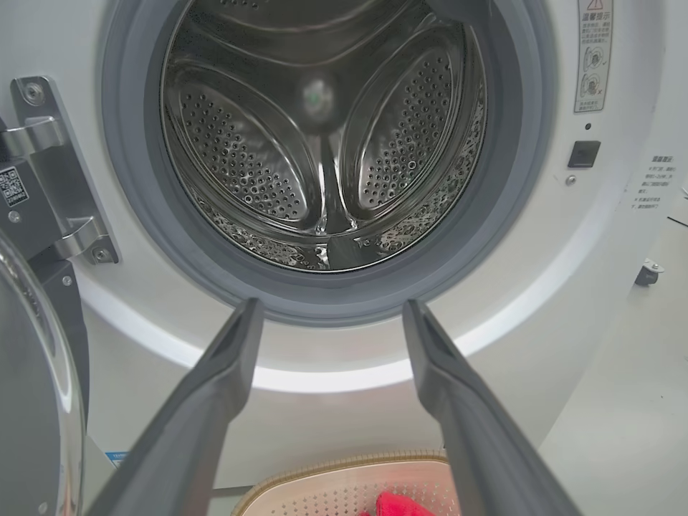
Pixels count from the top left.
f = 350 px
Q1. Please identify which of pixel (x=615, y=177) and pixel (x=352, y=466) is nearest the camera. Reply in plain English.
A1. pixel (x=615, y=177)

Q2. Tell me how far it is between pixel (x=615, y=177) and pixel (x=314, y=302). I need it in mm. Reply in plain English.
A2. About 274mm, straight-line.

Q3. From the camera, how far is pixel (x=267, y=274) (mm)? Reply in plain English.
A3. Approximately 335mm.

